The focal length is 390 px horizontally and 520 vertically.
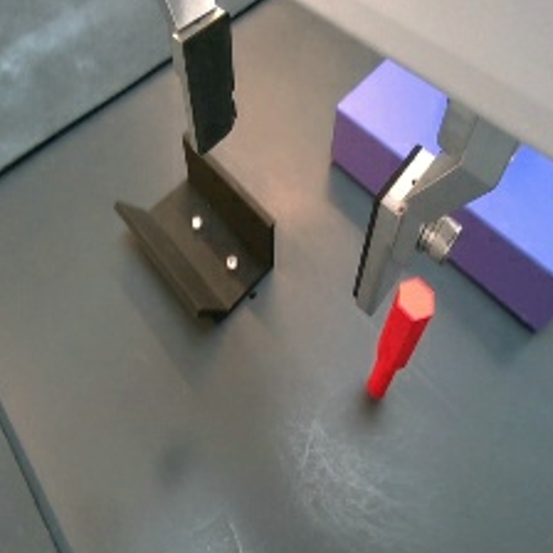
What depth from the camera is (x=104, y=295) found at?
0.341 m

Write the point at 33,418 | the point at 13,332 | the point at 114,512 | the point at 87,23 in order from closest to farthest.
the point at 114,512
the point at 33,418
the point at 13,332
the point at 87,23

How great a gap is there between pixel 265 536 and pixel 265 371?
9.2 centimetres

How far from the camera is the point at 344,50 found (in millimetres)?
507

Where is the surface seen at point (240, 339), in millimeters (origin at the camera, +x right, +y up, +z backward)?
(-30, -40, -326)

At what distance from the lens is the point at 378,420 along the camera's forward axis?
298 millimetres

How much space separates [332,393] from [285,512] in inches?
3.02

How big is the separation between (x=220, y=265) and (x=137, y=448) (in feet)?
0.443

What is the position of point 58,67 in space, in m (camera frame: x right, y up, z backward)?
(-0.246, 0.177, -0.425)

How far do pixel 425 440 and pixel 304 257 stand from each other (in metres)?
0.154

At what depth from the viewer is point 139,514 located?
265mm

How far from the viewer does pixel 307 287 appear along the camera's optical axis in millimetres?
349

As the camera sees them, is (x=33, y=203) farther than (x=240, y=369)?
Yes

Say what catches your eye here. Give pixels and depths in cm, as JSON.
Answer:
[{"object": "red peg", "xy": [398, 339], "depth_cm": 24.2}]

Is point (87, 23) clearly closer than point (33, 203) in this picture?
No

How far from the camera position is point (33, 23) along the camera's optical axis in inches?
16.12

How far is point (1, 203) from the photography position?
1.265 ft

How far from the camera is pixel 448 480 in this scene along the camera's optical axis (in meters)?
0.281
